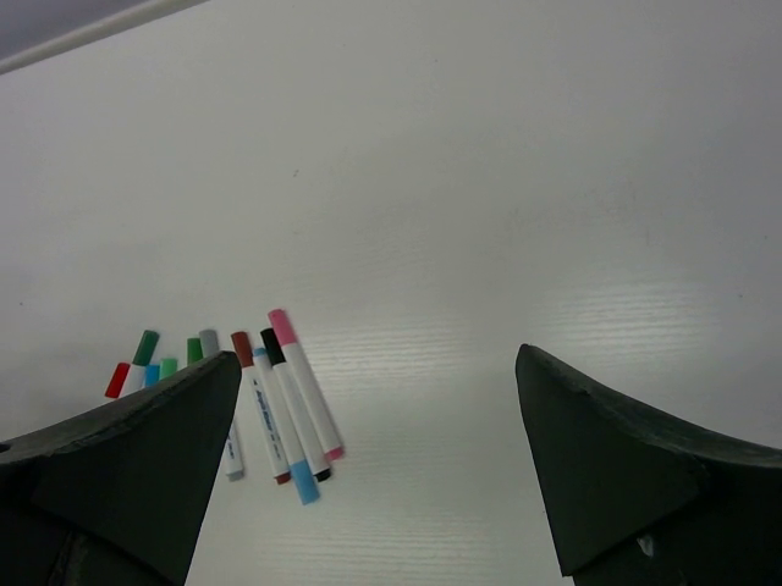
fingertips to the blue cap located at <299, 470>, forward component along the gripper's axis only? Give it in m. A rough figure will do. Just the number. 0.05
Measure how far the green cap located at <144, 350> is from the gripper's fingertips. Give it in m. A rough figure will do. Just the number. 0.34
What's the left-right separation from the fingertips to the blue cap located at <299, 470>? Give it in m. A rough figure will do. left: 0.06
